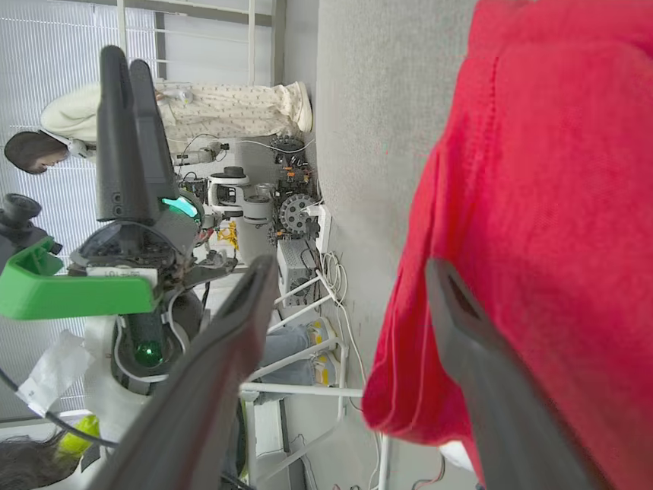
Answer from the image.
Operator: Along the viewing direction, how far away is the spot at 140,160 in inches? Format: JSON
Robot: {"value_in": 7.4}
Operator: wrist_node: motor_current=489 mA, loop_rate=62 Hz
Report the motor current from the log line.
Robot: 489 mA
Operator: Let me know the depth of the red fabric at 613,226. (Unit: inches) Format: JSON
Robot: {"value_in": 3.4}
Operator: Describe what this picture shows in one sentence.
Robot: A sideways view from a gripper shows its dark fingers near a red cloth on a grey surface, with another robot gripper, people and equipment in the background.
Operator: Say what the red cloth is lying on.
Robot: The red cloth is on a grey surface.
